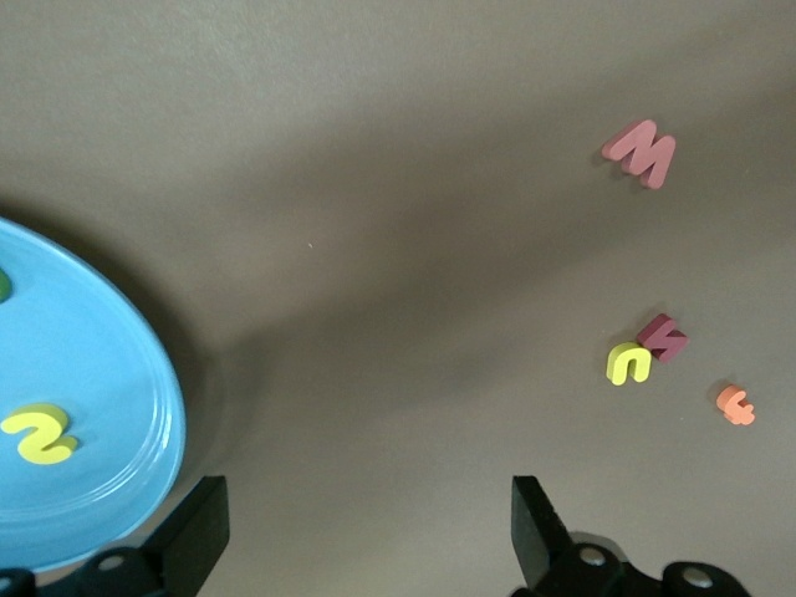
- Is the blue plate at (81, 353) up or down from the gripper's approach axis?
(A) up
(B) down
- (A)
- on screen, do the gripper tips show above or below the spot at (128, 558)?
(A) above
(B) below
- (A)
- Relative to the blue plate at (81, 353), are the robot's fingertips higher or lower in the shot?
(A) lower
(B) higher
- (A)
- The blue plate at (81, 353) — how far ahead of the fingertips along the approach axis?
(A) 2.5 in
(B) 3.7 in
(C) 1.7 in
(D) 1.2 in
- (A)
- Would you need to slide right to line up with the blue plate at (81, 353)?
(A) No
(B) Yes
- (A)
